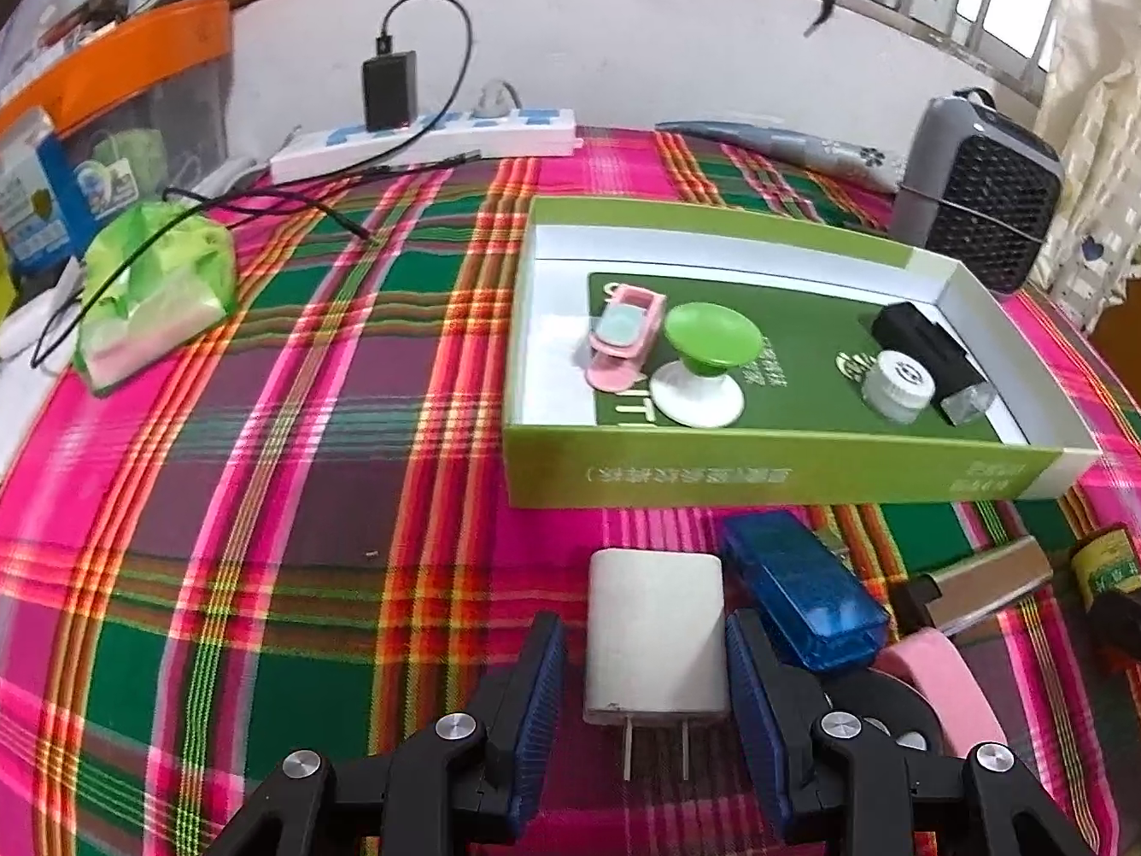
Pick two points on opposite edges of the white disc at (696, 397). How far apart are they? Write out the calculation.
Actual size: about 3.4 cm
Opposite edges: (651, 384), (742, 411)
Size in the image = sqrt((742 - 651)^2 + (411 - 384)^2) = 95 px
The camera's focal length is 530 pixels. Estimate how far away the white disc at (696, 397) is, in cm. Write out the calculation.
Depth = focal length * actual size / size in the image = 530 * 3.4 / 95 = 19.0 cm
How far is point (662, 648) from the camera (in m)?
0.111
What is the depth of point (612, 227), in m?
0.222
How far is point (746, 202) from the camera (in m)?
0.328
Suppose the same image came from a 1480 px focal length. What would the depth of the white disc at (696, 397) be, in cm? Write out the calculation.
Depth = focal length * actual size / size in the image = 1480 * 3.4 / 95 = 53.0 cm
